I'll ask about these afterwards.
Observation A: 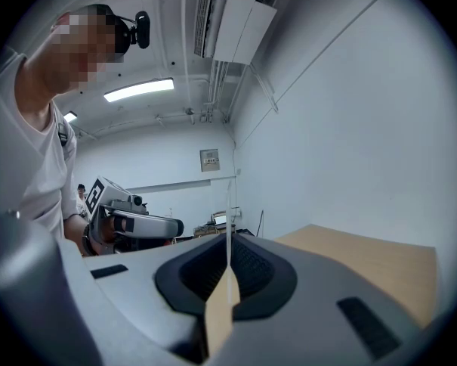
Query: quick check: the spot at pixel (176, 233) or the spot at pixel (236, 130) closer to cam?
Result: spot at pixel (176, 233)
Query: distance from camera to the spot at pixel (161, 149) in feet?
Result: 8.2
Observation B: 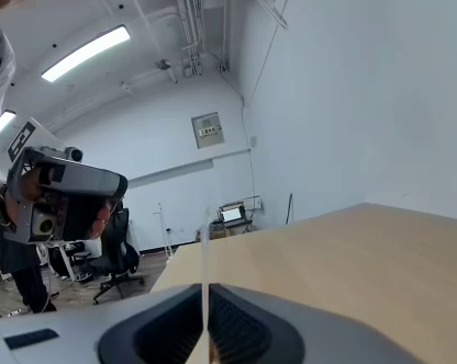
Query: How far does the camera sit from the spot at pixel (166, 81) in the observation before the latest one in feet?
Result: 3.8
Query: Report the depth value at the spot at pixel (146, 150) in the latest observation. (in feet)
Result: 8.6
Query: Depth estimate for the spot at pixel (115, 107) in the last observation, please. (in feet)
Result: 8.5
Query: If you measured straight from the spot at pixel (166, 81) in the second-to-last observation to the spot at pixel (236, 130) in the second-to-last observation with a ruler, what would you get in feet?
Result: 5.6
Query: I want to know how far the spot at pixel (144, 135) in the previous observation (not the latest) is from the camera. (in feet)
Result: 7.9
